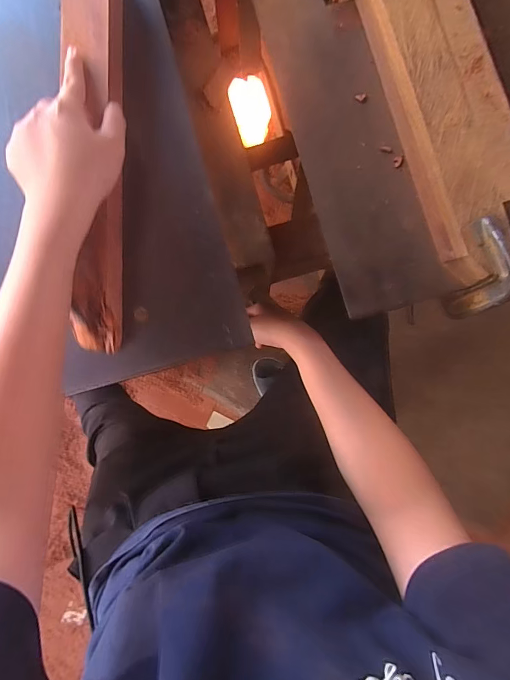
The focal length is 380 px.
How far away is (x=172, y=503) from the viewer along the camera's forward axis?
1.279 ft

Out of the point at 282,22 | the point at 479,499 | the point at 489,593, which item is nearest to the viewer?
the point at 489,593

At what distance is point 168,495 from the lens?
1.290 feet

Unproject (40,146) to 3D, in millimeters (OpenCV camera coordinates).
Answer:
(-176, -157, 314)

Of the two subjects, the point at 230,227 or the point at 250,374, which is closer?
the point at 230,227

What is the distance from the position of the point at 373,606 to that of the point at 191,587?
0.140 meters

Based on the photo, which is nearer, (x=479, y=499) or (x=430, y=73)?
(x=430, y=73)

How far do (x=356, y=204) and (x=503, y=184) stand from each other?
139mm

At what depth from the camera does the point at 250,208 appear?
47.5 centimetres

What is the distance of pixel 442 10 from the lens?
16.80 inches

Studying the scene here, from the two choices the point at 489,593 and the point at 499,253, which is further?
the point at 499,253

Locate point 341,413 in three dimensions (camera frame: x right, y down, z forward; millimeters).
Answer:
(94, 82, 413)

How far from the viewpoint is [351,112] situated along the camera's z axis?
461 millimetres

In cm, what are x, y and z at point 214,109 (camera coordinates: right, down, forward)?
(-5.2, -28.5, 49.1)

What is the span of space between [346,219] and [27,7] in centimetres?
41.2

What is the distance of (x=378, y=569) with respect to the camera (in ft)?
1.137

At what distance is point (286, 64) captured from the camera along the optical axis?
0.479 m

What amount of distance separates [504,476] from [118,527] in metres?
1.054

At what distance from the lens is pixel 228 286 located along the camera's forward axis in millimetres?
369

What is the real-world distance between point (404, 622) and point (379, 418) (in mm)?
186

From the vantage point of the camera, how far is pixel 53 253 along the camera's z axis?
0.287 meters

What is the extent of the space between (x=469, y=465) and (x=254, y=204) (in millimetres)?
968

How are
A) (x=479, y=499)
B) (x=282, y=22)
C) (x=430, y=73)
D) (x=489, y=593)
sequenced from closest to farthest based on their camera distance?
(x=489, y=593) → (x=430, y=73) → (x=282, y=22) → (x=479, y=499)
